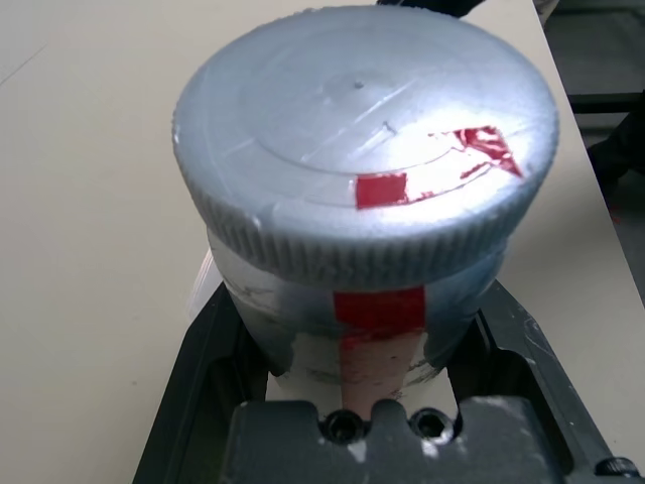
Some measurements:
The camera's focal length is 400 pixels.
From this vantage point, how far off is the surface at (115, 342)? [inches]
Answer: The surface at (115, 342) sits about 9.6 inches away.
From this vantage point, how far off is the surface at (277, 101)? [inches]
Answer: The surface at (277, 101) sits about 2.4 inches away.
From this vantage point, how far off is the grey ribbed cap at (363, 131)? [inches]
Answer: The grey ribbed cap at (363, 131) sits about 2.2 inches away.
